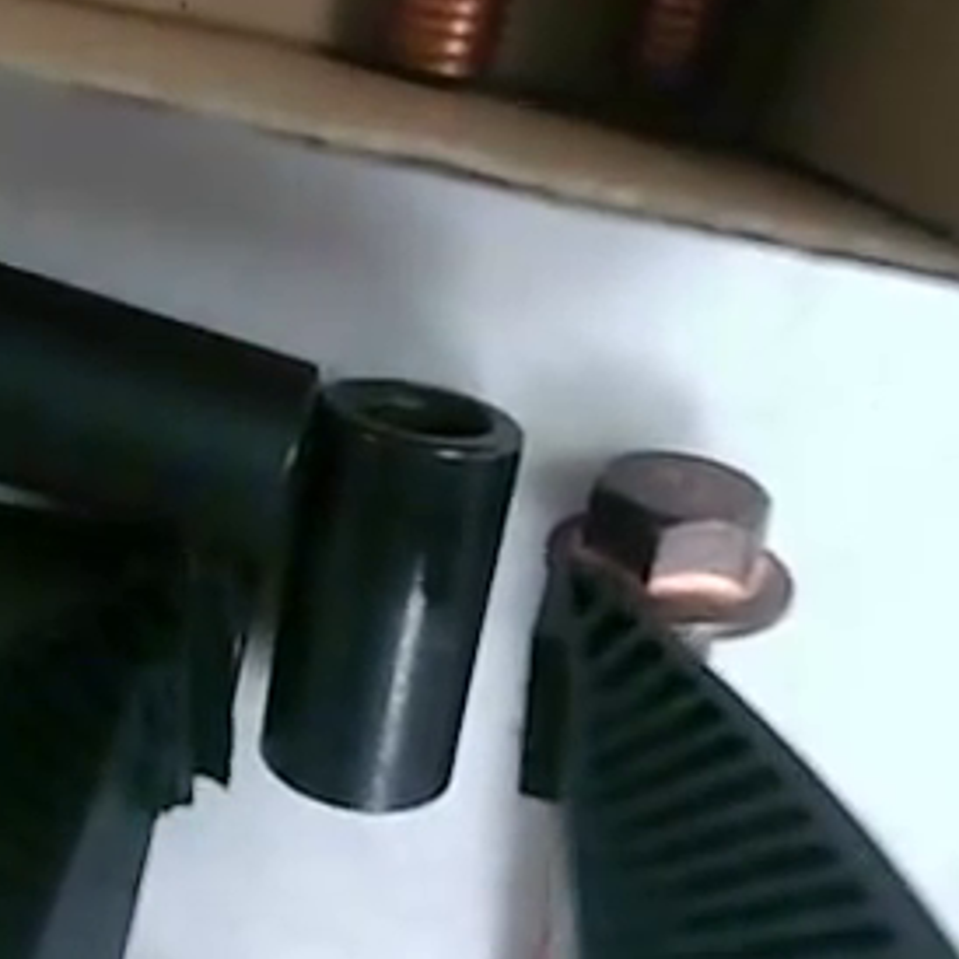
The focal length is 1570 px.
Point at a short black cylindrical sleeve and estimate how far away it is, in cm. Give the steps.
Location: (393, 582)
Opposite edges: (333, 807), (427, 386)
Size in the image = √((427 − 333)² + (807 − 386)²) = 431 px
Real size ≈ 3.6 cm
Depth = focal length × real size / size in the image = 1570 × 3.6 / 431 = 13.1 cm
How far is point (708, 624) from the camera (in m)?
0.132
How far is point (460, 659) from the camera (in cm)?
13.0
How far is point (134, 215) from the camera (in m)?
0.134
